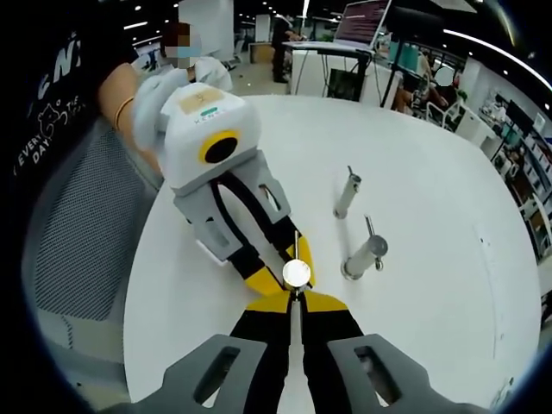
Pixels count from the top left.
Is distance camera to the cotter pin at (297, 247) smaller than 3 in?
Nope
How far away does point (336, 274) sit from the point where this was shot (inches)?
The depth of point (336, 274) is 7.1 in.
Which is closest to the camera between point (286, 65) and point (175, 241)?
Of the two, point (286, 65) and point (175, 241), the one nearest the camera is point (175, 241).
Is it point (373, 76) or point (425, 175) that's farther from the camera?
Of point (373, 76) and point (425, 175), the more distant from the viewpoint is point (373, 76).
Give me the range from the camera to point (321, 107). I need it in inches.
The camera sees point (321, 107) at a depth of 16.2 in.
